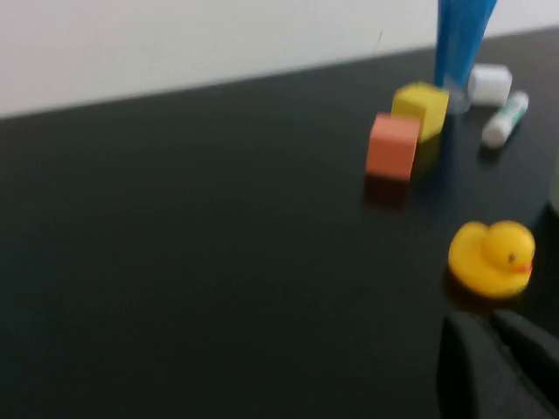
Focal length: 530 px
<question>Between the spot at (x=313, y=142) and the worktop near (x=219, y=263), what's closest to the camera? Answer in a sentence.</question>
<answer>In this photo, of the spot at (x=313, y=142) and the worktop near (x=219, y=263), the one closer to the camera is the worktop near (x=219, y=263).</answer>
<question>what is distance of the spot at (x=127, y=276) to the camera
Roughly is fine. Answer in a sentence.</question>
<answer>The spot at (x=127, y=276) lies at roughly 33 centimeters from the camera.</answer>
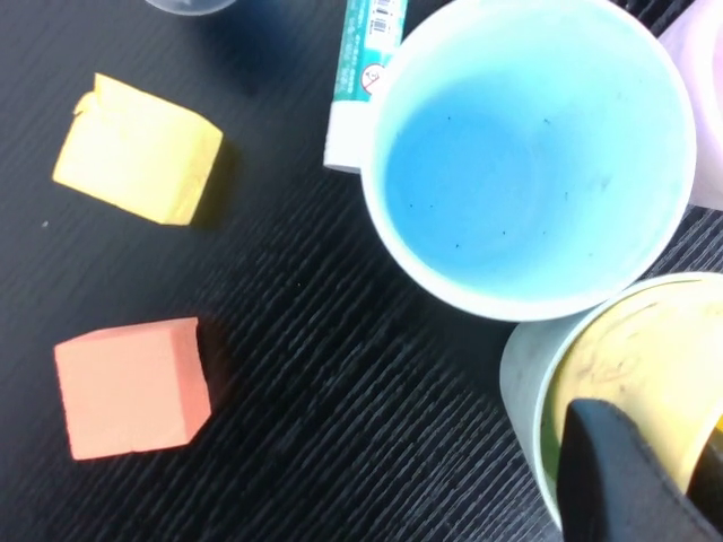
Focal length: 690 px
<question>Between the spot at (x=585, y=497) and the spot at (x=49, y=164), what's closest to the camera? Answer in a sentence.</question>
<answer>In this photo, of the spot at (x=585, y=497) and the spot at (x=49, y=164), the one closer to the camera is the spot at (x=585, y=497).</answer>
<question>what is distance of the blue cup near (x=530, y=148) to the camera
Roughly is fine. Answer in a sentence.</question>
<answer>The blue cup near (x=530, y=148) lies at roughly 24 centimeters from the camera.</answer>
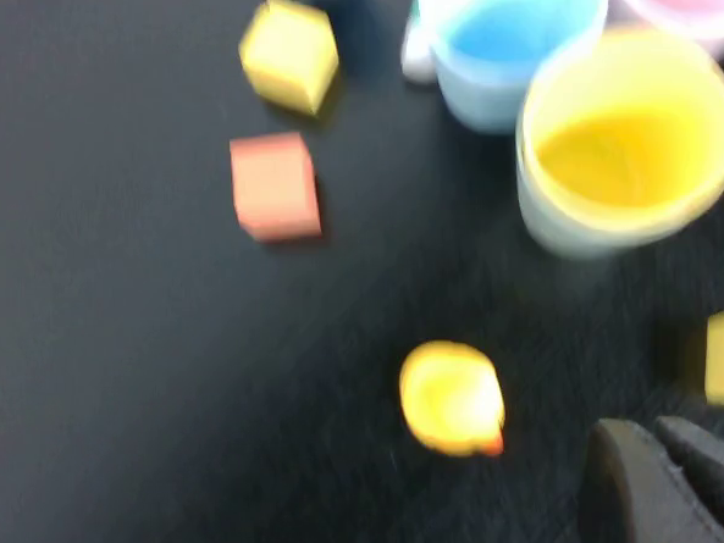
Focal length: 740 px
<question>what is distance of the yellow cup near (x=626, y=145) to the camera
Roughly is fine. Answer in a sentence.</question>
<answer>The yellow cup near (x=626, y=145) lies at roughly 36 centimeters from the camera.</answer>
